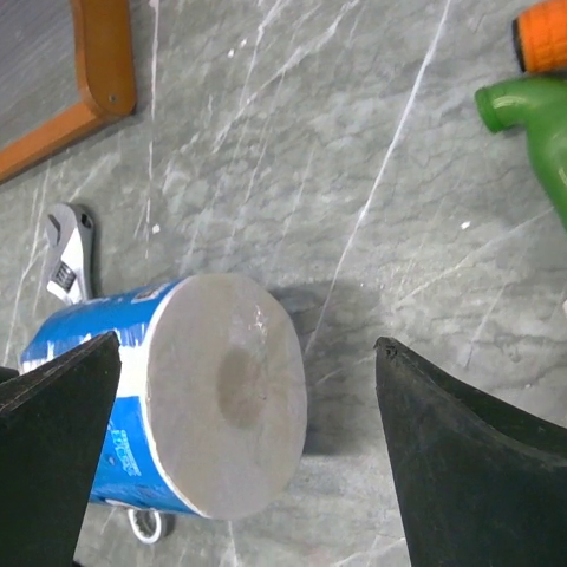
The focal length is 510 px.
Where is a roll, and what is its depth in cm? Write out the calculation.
Location: (207, 424)
Edges: (145, 287), (196, 514)
Apparent size = √((196 - 145)² + (514 - 287)²) = 233 px
Physical size ≈ 9.4 cm
Distance = focal length · physical size / apparent size = 510 · 9.4 / 233 = 20.6 cm
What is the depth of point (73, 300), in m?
0.386
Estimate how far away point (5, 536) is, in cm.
8.6
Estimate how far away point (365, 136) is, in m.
0.259
